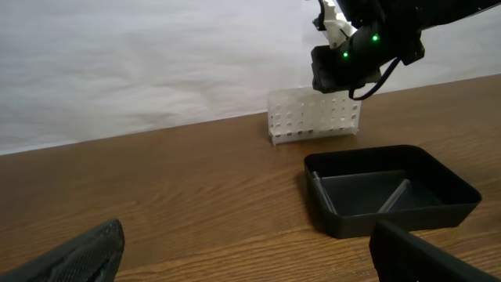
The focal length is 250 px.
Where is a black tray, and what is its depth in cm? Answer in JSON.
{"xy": [388, 183], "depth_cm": 38.6}
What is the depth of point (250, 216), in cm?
34.8
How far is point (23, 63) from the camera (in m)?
0.492
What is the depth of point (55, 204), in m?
0.402
